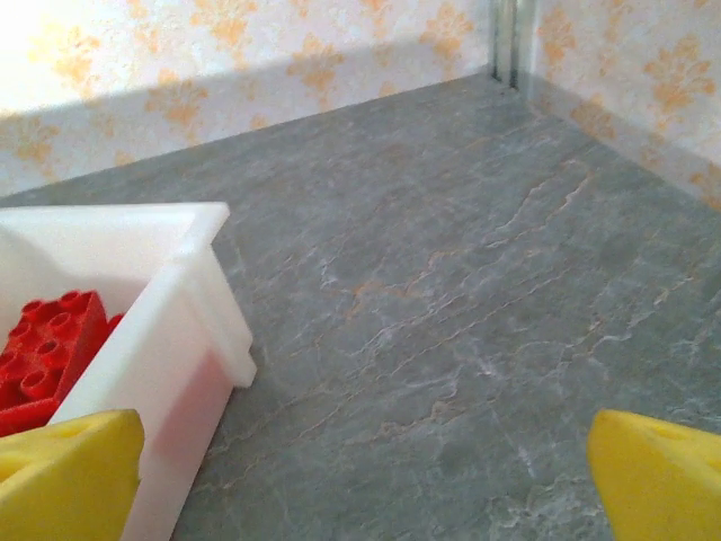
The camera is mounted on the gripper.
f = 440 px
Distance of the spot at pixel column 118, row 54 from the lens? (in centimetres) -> about 39.5 cm
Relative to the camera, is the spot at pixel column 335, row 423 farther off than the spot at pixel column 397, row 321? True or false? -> false
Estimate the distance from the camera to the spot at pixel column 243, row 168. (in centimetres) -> about 37.6 cm
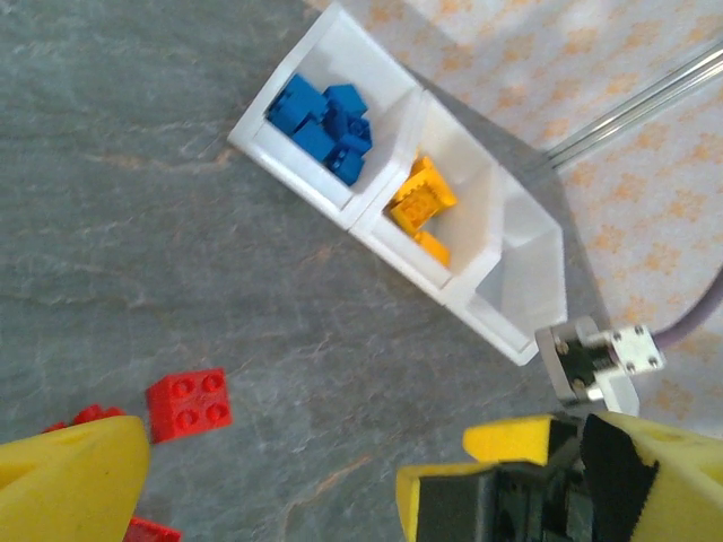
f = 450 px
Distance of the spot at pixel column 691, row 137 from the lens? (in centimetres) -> about 72.2 cm
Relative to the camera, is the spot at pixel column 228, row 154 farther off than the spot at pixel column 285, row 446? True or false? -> true
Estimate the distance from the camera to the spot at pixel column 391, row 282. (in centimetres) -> about 42.5 cm
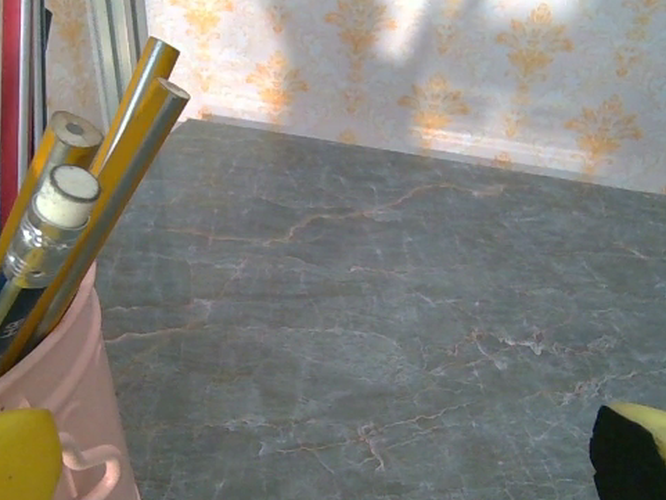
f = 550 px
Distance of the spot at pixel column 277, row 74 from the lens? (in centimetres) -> about 49.1 cm
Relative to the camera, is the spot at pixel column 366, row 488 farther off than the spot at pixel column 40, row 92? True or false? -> true
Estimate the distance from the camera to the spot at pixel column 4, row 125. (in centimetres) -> about 13.2 cm
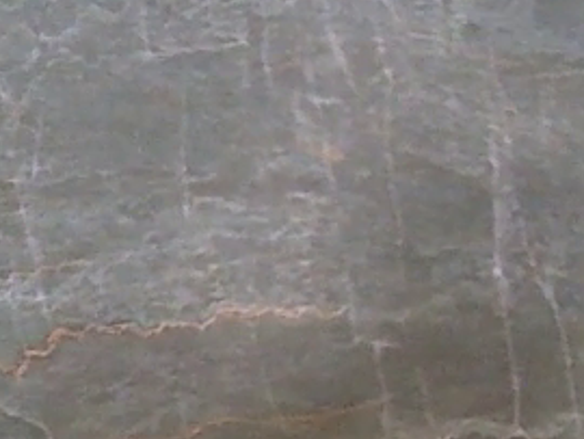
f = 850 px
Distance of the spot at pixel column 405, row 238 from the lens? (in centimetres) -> about 9.8 cm
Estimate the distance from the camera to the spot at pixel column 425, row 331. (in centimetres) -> about 9.6 cm
